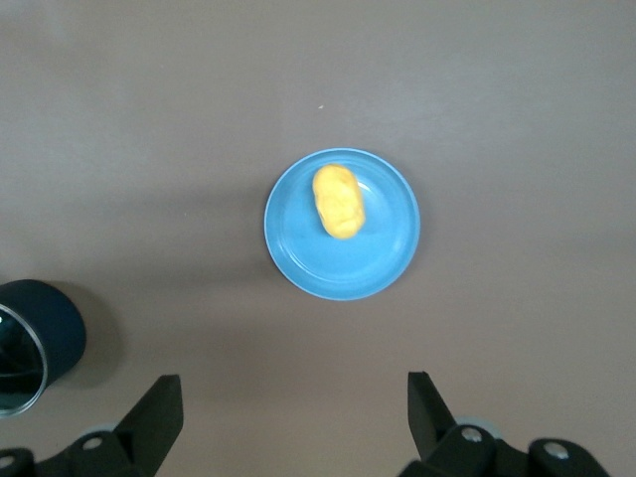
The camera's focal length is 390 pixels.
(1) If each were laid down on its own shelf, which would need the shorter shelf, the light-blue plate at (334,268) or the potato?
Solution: the potato
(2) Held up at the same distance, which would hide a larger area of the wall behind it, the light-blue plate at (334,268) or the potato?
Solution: the light-blue plate
